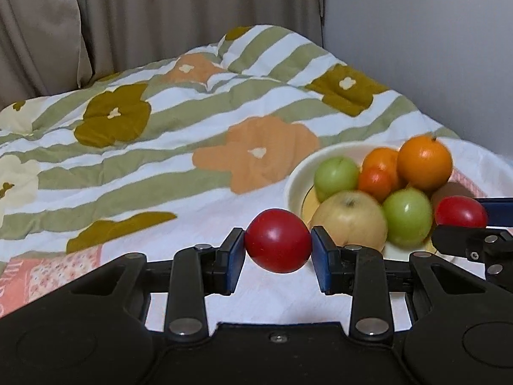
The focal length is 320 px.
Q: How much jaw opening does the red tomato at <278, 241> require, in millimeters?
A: roughly 32 millimeters
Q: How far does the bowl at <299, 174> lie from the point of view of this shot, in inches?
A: roughly 14.1 inches
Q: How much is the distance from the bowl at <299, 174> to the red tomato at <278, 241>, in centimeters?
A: roughly 22.1 centimeters
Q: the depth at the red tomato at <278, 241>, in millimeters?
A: roughly 139 millimeters
